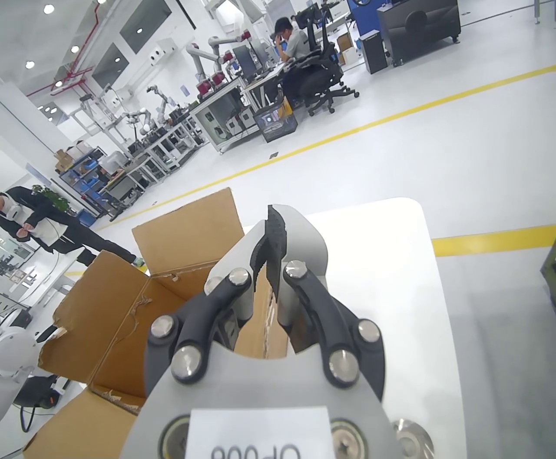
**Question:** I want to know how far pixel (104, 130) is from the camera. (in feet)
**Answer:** 14.7ft

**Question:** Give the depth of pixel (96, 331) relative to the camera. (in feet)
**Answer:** 1.2ft

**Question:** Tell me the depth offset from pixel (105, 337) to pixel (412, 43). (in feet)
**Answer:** 6.7ft

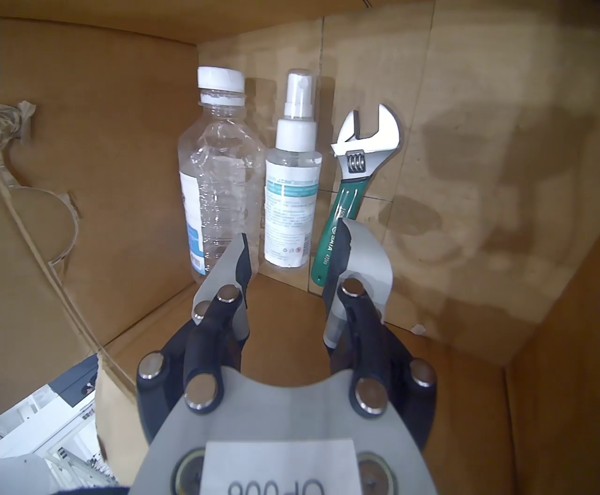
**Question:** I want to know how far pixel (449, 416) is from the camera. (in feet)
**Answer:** 0.4ft

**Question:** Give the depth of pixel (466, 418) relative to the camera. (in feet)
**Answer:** 0.4ft

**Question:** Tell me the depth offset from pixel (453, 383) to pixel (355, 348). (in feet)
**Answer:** -0.3ft

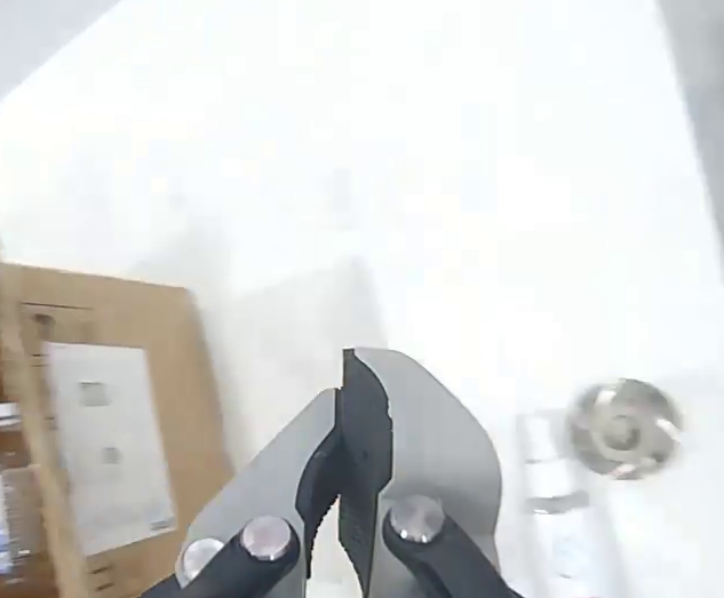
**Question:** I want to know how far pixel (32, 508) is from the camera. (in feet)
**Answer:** 1.5ft

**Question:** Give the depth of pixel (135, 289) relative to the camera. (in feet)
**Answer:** 1.3ft

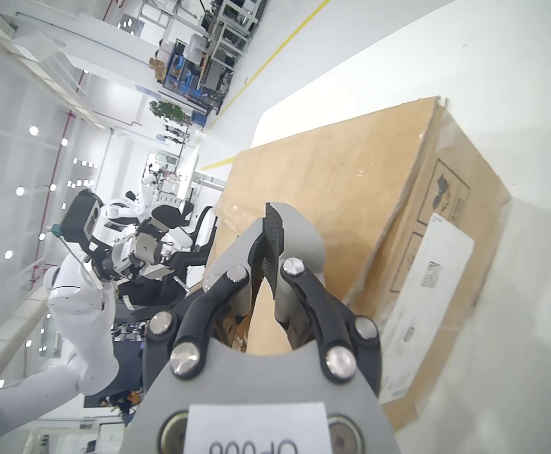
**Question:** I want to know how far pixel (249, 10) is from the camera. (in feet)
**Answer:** 12.1ft

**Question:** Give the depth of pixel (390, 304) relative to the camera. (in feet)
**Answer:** 0.3ft

